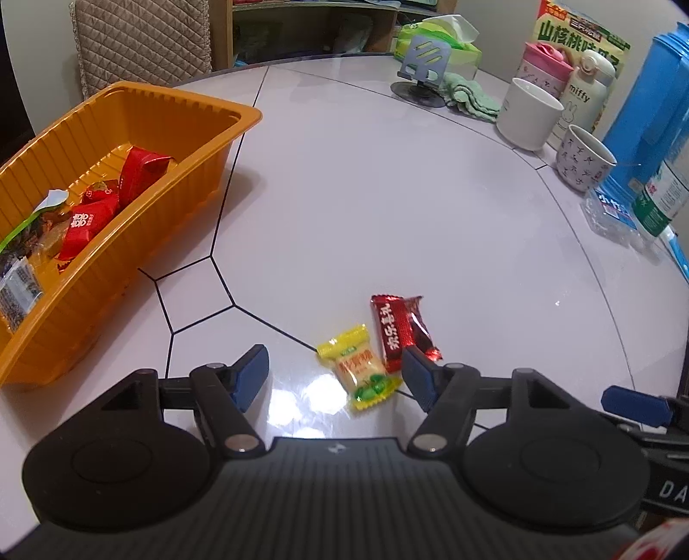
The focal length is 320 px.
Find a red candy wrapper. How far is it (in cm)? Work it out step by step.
Pixel: (400, 323)
Edges: (380, 334), (424, 324)
Size in the image = sqrt((424 - 380)**2 + (334 - 324)**2) = 45 px
Actual size ~ 2.8 cm
Depth = focal length * actual size / size in the image = 320 * 2.8 / 45 = 19.9 cm
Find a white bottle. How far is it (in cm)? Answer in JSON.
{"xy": [585, 96], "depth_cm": 31.8}
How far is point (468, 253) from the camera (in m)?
0.251
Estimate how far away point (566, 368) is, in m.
0.198
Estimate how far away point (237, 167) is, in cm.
27.6
